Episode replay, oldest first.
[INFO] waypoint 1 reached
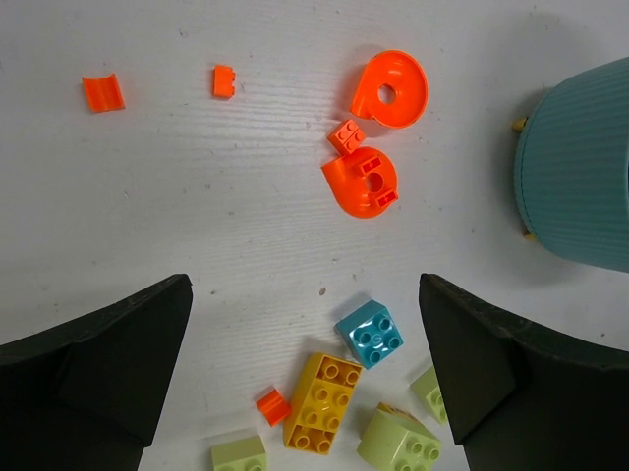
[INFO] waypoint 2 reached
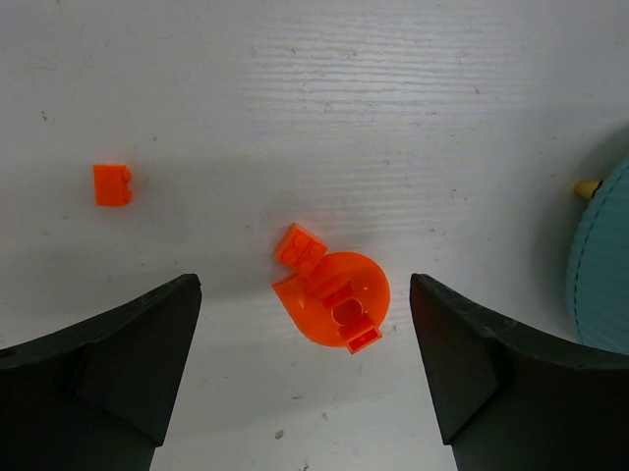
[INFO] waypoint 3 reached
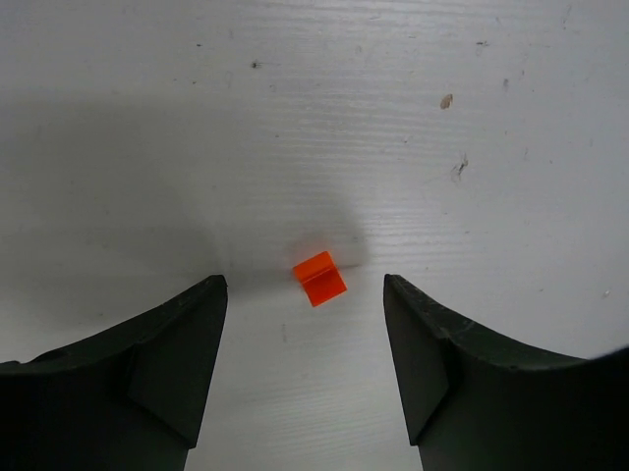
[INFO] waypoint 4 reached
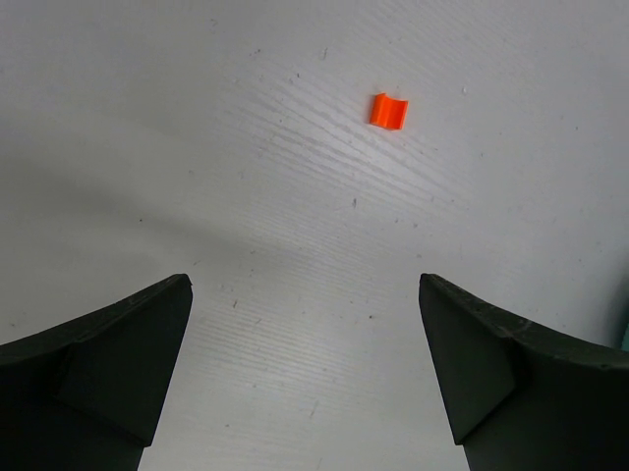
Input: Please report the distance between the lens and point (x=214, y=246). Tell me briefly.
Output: Point (x=214, y=246) sits about 201 mm away.
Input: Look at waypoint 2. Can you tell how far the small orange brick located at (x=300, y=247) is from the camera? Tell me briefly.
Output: The depth is 158 mm.
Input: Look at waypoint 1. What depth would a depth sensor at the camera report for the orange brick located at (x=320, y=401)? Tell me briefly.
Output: The camera is 238 mm from the orange brick located at (x=320, y=401).
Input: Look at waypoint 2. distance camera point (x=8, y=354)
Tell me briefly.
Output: 74 mm or so.
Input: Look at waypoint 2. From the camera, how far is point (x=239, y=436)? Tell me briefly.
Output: It's roughly 190 mm from the lens.
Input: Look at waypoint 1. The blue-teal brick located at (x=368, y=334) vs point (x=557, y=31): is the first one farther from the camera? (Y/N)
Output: N
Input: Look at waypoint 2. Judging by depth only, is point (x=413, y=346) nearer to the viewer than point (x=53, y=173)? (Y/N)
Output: N
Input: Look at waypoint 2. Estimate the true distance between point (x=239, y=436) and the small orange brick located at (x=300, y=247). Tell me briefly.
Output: Looks like 105 mm.
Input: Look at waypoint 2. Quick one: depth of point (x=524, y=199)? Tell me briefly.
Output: Its depth is about 182 mm.
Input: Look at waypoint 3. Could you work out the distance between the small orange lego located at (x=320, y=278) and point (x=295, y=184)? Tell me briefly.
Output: ~39 mm
